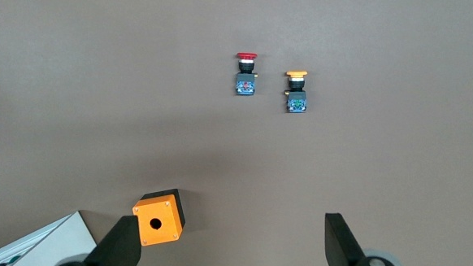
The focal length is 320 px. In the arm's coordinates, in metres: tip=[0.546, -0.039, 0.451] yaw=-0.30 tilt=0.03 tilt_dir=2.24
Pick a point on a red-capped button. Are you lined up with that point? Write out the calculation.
Red-capped button: pixel (245, 55)
Where the gripper would land: (251, 113)
Error right in the image ≈ -0.010 m
Error up in the image ≈ 0.110 m
Image right, in the arm's axes = (cos(yaw), sin(yaw)) = (cos(-0.30), sin(-0.30)) = (0.955, -0.296)
Image up, in the arm's axes = (-sin(yaw), cos(yaw)) = (0.296, 0.955)
Move = error right * image right + error up * image up = -0.010 * (0.955, -0.296) + 0.110 * (0.296, 0.955) = (0.023, 0.108) m
Target = tip + move = (0.546, -0.039) + (0.023, 0.108) = (0.569, 0.069) m
Distance to move = sqrt(0.023^2 + 0.108^2) = 0.110 m
Lined up (within 0.02 m)? 0.110 >= 0.02, so no
